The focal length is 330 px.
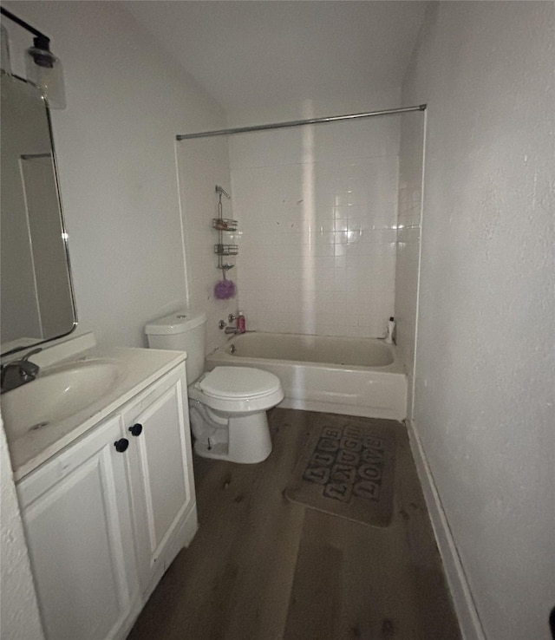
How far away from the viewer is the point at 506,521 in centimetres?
83

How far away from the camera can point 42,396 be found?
1.06 metres

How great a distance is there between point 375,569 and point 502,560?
563 mm

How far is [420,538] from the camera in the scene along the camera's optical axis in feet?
4.51

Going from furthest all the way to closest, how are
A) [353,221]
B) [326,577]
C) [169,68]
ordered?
[353,221] > [169,68] > [326,577]

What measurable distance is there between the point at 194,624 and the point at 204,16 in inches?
103

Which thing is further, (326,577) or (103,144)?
(103,144)

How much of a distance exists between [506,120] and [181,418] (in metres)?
1.39

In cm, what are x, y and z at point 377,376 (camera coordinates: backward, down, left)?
(-226, 39, -68)

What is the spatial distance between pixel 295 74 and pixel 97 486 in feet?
8.70

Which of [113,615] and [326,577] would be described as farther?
[326,577]

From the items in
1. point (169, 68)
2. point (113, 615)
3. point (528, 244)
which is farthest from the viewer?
point (169, 68)

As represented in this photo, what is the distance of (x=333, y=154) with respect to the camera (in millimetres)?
2787

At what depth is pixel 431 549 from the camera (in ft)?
4.34

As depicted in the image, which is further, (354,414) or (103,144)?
(354,414)

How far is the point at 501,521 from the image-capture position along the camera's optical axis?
2.79 feet

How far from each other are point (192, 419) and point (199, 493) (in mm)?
456

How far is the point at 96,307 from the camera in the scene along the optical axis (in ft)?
4.91

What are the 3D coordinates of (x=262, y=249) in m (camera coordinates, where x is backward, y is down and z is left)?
(-3.08, -0.66, 0.14)

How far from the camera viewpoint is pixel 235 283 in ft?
10.4

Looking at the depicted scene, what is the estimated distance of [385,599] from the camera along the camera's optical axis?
1.15 meters

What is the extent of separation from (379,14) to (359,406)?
2.29 m

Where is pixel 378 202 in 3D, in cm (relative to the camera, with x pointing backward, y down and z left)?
(-275, -98, -84)
